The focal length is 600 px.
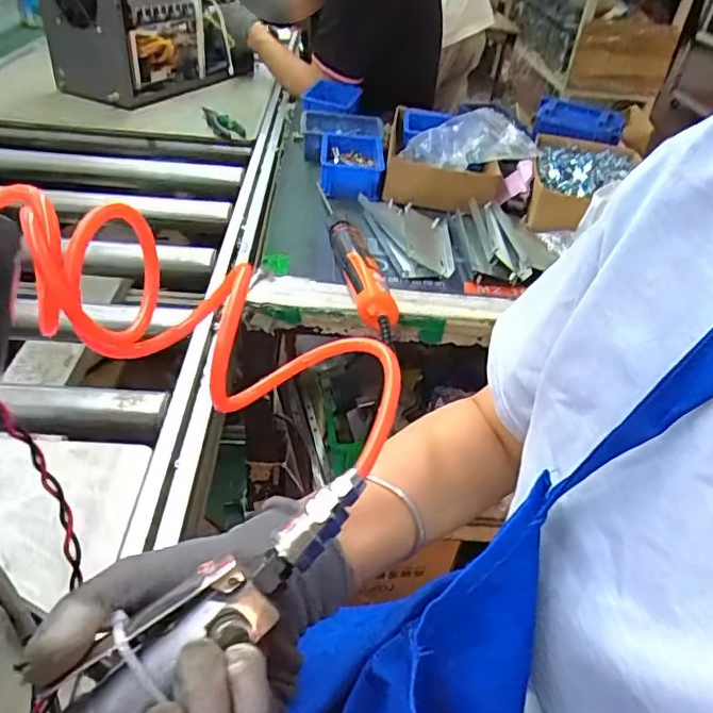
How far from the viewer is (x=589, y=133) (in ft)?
3.555

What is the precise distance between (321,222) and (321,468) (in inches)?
16.06

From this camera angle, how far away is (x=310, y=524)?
27.7 cm

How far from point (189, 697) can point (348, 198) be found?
793 millimetres

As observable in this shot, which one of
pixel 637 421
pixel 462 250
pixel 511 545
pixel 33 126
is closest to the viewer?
pixel 637 421

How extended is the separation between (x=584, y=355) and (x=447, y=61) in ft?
6.107

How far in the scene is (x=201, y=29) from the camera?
1.411 m

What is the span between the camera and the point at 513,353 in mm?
360

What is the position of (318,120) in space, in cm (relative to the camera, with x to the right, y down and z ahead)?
(-6.8, -42.2, 107.3)

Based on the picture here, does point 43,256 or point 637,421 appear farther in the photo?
point 43,256

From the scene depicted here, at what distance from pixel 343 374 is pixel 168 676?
2.522 ft

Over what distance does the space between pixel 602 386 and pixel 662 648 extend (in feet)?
0.303

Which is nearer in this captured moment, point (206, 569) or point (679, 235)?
point (679, 235)

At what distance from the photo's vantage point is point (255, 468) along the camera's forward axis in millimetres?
875

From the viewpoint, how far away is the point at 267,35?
4.993ft

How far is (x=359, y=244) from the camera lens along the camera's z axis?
0.730 meters

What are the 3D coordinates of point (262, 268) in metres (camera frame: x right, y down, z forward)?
(-0.113, -0.105, 0.717)

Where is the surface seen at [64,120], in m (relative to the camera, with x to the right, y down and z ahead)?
(-0.576, -0.465, 1.182)

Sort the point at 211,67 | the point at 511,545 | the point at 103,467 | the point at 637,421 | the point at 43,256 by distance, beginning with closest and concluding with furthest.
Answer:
the point at 637,421 → the point at 511,545 → the point at 43,256 → the point at 103,467 → the point at 211,67

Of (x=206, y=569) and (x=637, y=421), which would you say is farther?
(x=206, y=569)

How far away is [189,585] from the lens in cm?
26.8

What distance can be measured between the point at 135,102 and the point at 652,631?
1.359 meters

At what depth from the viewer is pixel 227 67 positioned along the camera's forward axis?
1.501m
